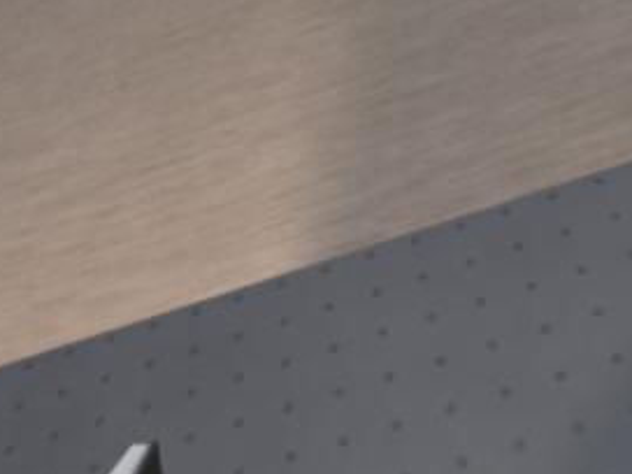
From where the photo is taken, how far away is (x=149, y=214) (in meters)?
1.849

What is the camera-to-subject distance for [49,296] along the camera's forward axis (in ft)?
5.899

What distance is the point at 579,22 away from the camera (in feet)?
5.601

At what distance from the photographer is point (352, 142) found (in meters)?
1.741

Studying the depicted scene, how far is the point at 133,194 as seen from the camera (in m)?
1.924

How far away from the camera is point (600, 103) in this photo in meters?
1.523

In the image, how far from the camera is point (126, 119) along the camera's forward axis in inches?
84.54

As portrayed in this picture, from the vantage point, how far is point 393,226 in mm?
1532
